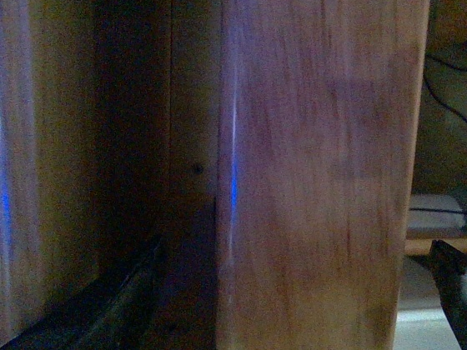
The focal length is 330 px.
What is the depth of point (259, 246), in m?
0.081
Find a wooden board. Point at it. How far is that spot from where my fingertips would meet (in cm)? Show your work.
Where the fingertips would meet: at (295, 249), depth ≈ 10.2 cm
Wooden board: at (324, 166), depth ≈ 8.1 cm
Forward = object depth - fingertip depth = 8.1 - 10.2 = -2.1 cm
Right of the fingertips ≈ 0.5 cm
Down from the fingertips ≈ -2.5 cm
Distance = √(forward² + right² + down²) = √((-2.1)² + 0.5² + (-2.5)²) = 3.3 cm
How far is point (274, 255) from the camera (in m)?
0.082
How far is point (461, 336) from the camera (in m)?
0.088
